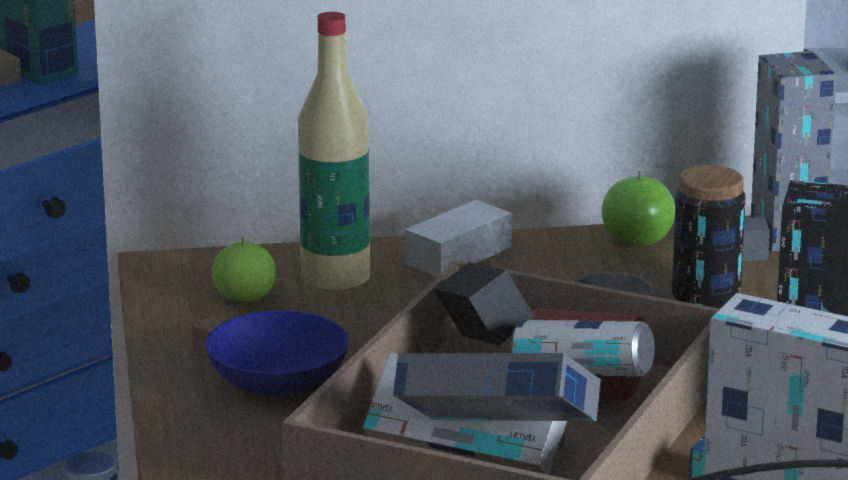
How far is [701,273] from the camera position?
297.8cm

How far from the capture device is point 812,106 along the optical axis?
121.07 inches

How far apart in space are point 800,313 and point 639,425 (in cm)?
38.0

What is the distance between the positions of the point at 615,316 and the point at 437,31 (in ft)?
1.75

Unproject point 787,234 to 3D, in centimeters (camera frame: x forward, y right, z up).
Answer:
(276.2, 35.8, 0.5)

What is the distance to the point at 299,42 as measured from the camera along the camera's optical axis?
316.2 centimetres

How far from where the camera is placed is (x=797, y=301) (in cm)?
278.9

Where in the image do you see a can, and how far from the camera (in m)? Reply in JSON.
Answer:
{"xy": [590, 344], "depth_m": 2.709}

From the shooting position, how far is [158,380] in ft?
9.36

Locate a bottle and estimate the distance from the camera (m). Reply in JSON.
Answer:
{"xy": [333, 169], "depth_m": 2.992}

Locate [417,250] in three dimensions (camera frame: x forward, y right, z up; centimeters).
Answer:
(308.9, -0.7, -1.2)

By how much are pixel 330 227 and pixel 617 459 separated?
56.8 centimetres

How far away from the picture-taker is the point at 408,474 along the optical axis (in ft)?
8.43

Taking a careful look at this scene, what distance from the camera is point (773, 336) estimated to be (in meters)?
2.24

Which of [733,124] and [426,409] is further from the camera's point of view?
[733,124]

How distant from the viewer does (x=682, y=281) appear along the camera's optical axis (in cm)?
299.6

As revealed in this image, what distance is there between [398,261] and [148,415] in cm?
44.2

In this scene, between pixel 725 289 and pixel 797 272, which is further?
pixel 725 289
